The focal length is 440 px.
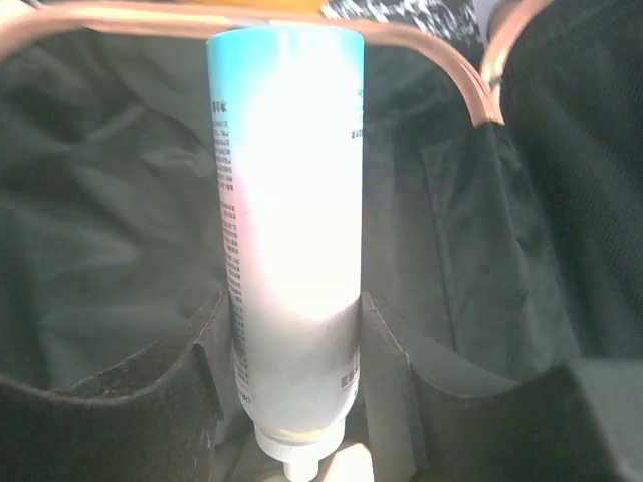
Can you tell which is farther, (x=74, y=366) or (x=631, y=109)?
(x=631, y=109)

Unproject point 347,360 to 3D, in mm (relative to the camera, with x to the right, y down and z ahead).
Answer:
(8, 38, 139)

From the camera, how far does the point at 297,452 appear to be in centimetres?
14.6

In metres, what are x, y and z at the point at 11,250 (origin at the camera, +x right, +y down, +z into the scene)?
(-0.209, 0.006, 0.284)

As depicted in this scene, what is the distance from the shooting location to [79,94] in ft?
1.013

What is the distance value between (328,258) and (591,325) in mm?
341

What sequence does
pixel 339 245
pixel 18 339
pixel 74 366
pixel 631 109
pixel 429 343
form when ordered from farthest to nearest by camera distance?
pixel 631 109, pixel 74 366, pixel 18 339, pixel 339 245, pixel 429 343

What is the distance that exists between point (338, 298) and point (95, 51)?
27.2 cm

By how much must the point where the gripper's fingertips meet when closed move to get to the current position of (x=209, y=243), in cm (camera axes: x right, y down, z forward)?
(-8.6, -1.8, 20.9)

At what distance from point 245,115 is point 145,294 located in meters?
0.262

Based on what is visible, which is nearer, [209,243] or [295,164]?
[295,164]

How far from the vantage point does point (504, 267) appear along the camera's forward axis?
1.247ft

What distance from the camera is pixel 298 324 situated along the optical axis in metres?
0.126

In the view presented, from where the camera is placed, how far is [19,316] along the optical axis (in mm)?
281

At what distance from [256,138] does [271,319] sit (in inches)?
2.02

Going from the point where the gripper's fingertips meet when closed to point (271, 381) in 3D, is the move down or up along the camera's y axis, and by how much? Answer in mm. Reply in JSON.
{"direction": "down", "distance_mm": 23}

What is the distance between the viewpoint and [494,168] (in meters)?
0.380

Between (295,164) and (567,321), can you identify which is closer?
(295,164)

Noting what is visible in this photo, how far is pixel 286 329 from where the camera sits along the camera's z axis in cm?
12.6

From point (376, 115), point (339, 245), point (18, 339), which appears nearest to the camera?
point (339, 245)

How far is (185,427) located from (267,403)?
0.082 metres

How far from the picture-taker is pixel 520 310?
37.4cm

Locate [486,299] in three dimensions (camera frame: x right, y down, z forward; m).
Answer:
(0.149, 0.053, 0.397)

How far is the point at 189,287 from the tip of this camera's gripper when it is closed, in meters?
0.219

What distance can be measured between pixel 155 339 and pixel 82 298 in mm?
61

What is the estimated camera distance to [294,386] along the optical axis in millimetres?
132

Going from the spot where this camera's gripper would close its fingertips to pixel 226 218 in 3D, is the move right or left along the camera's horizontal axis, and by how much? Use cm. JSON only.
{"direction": "left", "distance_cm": 2.0}
